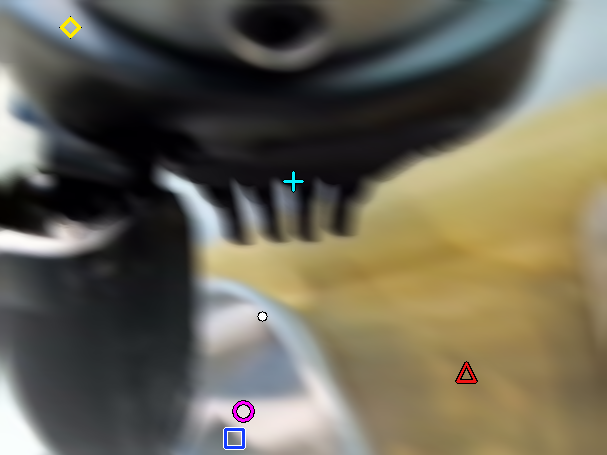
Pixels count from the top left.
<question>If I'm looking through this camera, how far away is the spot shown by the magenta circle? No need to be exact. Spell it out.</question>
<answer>Six inches</answer>
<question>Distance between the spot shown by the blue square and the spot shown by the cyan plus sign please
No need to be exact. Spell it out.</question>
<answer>Six inches</answer>
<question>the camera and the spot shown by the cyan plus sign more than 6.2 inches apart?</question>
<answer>No</answer>
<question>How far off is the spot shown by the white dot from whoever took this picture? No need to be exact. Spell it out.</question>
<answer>Eight inches</answer>
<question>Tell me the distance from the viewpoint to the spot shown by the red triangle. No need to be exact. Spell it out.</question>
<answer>Six inches</answer>
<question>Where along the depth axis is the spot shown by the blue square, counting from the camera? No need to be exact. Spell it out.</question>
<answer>Six inches</answer>
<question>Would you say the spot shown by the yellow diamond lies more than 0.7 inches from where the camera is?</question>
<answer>Yes</answer>
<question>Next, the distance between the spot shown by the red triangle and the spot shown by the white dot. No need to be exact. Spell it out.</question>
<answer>Five inches</answer>
